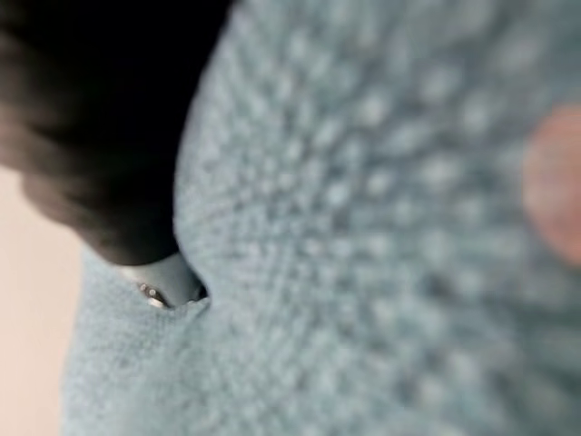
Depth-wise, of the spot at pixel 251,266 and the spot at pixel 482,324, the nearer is the spot at pixel 482,324.
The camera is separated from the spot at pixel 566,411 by 30 mm.
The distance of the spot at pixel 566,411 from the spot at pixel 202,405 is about 65 mm.
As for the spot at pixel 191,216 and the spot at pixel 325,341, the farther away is the spot at pixel 191,216.
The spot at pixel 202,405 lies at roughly 68 mm from the camera.
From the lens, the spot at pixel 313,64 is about 43 mm away.
